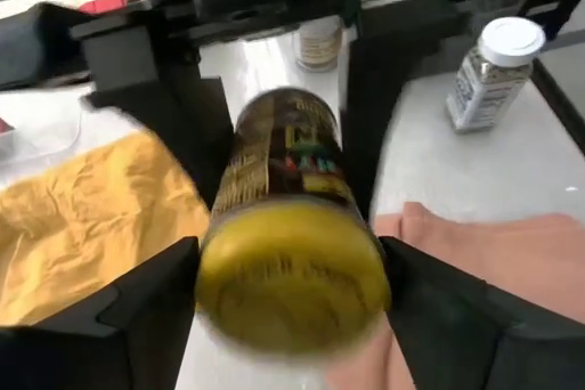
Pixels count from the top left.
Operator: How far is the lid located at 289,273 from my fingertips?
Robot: About 1.0 in
